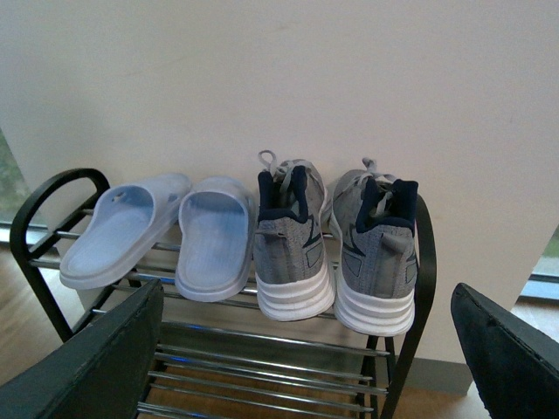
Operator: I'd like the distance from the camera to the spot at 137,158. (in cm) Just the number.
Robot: 53.6
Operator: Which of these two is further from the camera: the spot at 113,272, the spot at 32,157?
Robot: spot at 32,157
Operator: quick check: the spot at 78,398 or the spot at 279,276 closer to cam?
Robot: spot at 78,398
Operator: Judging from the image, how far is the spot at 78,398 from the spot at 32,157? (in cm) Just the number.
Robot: 64.0
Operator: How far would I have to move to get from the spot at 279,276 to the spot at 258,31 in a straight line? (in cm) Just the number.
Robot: 29.7
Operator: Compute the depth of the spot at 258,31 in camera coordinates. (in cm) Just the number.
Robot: 42.1
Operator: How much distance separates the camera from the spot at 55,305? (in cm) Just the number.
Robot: 47.1
